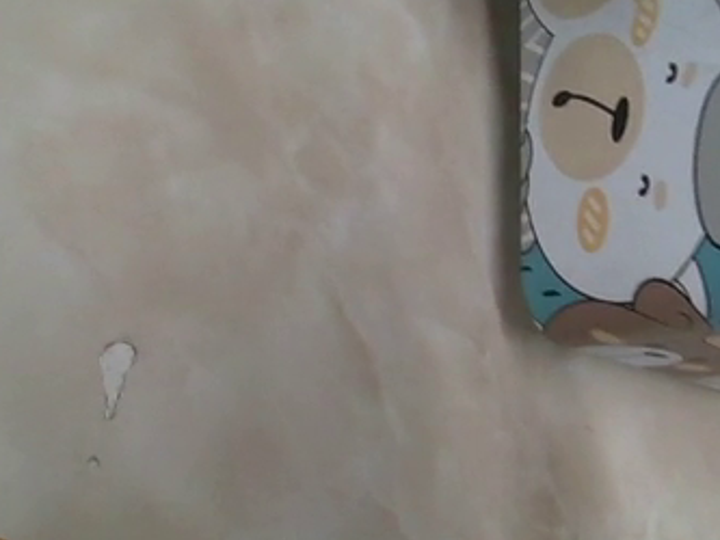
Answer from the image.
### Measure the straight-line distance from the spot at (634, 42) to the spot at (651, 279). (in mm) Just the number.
45

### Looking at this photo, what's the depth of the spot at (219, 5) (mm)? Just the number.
157

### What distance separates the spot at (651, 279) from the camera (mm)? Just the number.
151

